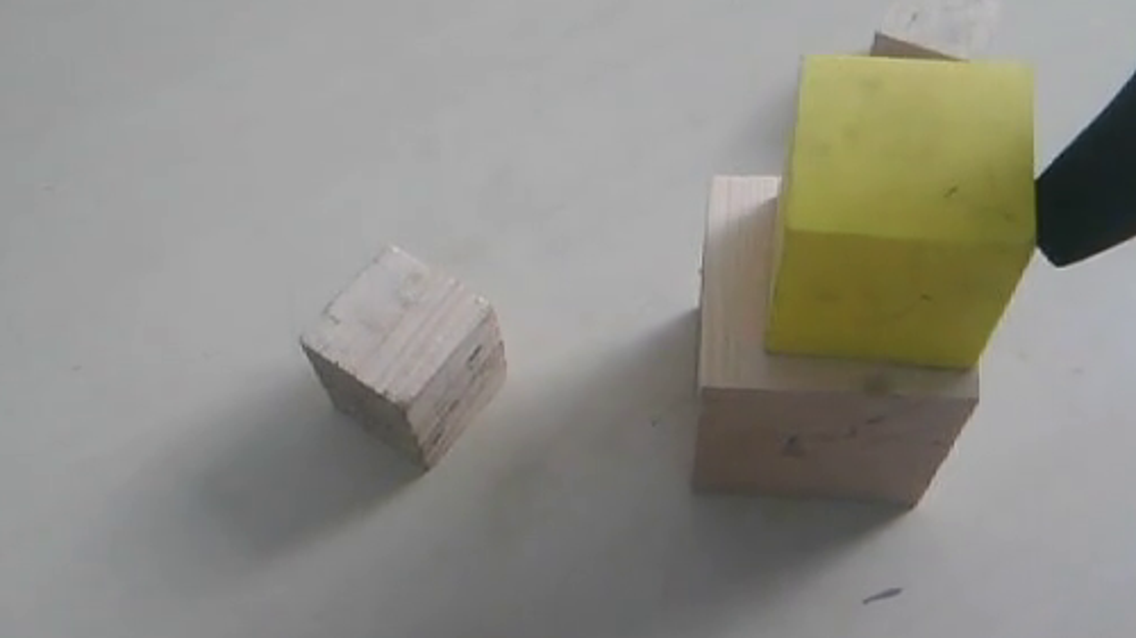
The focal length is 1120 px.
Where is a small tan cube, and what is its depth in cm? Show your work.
Position in the image: (932, 14)
Edge pixels: (884, 13), (995, 20)
Apparent span = √((995 - 884)² + (20 - 13)²) = 111 px
Actual span ≈ 4.2 cm
Depth = focal length × actual span / apparent span = 1120 × 4.2 / 111 = 42.4 cm
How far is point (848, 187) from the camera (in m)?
0.282
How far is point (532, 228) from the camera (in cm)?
46.0
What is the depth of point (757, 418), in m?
0.345
